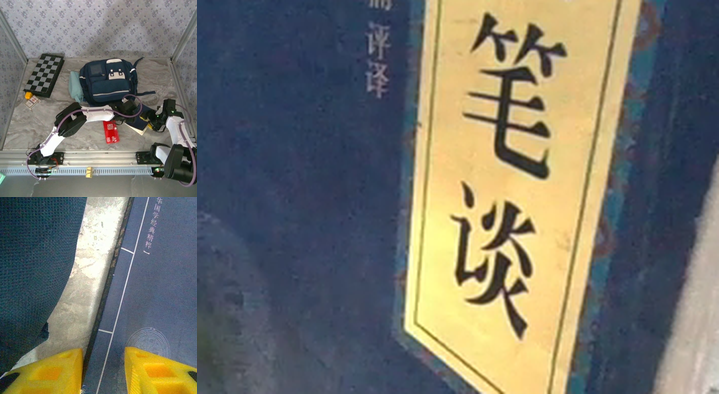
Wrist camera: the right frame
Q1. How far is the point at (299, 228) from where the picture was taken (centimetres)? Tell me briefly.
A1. Roughly 12.4 cm from the viewpoint.

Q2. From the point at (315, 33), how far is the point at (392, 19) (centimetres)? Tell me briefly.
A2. About 1.5 cm apart.

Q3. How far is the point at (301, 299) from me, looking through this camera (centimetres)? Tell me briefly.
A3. About 13.0 cm.

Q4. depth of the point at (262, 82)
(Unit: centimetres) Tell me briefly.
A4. Estimated at 11.9 cm.

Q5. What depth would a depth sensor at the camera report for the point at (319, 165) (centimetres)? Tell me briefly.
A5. 11.6 cm or so.

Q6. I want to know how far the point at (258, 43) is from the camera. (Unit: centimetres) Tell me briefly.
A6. Estimated at 11.7 cm.

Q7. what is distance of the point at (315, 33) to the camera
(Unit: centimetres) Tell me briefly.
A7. Roughly 10.9 cm.

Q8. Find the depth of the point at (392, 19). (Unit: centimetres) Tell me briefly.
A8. I'd say 9.9 cm.

